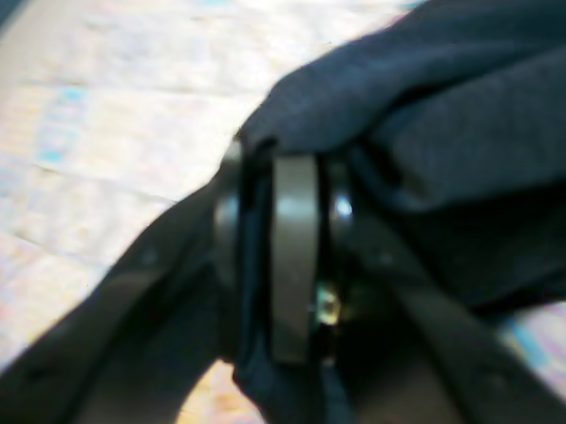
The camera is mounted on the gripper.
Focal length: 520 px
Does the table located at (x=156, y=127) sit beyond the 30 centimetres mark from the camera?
yes
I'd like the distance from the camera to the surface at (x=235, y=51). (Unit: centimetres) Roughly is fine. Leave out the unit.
41
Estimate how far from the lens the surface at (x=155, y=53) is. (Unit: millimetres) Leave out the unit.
471
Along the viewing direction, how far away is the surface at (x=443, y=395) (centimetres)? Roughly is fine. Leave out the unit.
6
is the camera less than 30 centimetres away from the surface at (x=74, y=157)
no
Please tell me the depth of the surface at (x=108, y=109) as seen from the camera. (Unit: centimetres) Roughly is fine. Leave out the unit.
50
